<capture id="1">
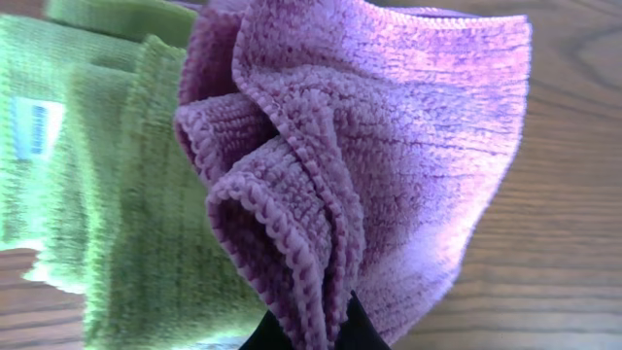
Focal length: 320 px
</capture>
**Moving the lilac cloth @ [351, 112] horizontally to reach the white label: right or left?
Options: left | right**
left

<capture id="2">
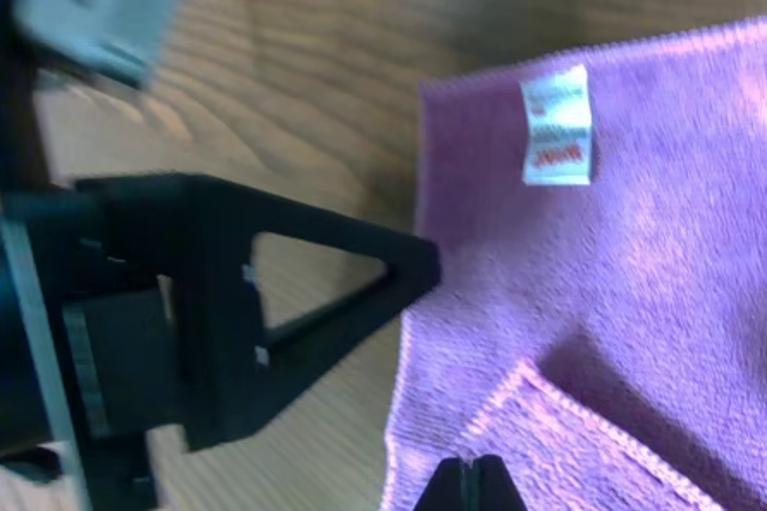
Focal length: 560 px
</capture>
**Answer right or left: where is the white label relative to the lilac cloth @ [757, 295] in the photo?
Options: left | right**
left

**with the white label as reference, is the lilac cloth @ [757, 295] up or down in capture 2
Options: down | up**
down

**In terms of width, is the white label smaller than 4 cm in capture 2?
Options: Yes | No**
Yes

